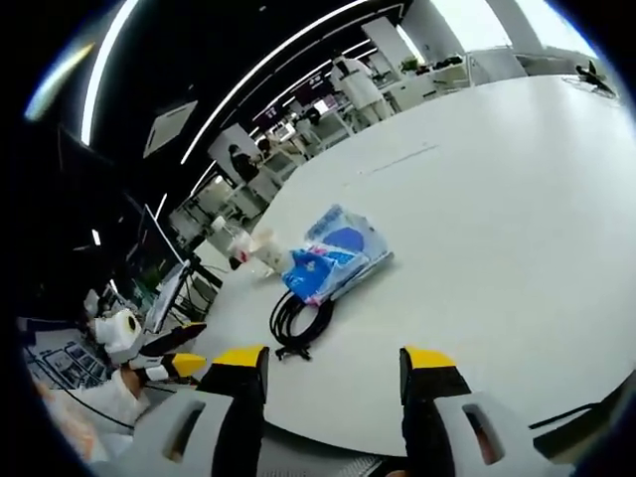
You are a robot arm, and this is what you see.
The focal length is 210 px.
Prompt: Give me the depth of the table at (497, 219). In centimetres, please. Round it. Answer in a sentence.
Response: Measured from the camera, the table at (497, 219) is 21 cm away.

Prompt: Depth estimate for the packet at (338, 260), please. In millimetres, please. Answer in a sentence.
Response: The packet at (338, 260) appears at a camera distance of 295 mm.

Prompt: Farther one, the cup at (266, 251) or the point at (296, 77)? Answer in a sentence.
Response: For the cup at (266, 251) versus the point at (296, 77), the deeper object is the point at (296, 77).

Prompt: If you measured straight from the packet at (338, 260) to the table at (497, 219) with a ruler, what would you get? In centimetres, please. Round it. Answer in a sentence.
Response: In the real scene, the packet at (338, 260) and the table at (497, 219) are separated by 23 cm, point to point.

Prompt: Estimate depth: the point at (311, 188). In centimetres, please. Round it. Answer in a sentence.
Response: The distance between the lens and the point at (311, 188) is 74 cm.

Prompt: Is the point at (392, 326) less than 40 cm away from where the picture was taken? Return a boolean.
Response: True

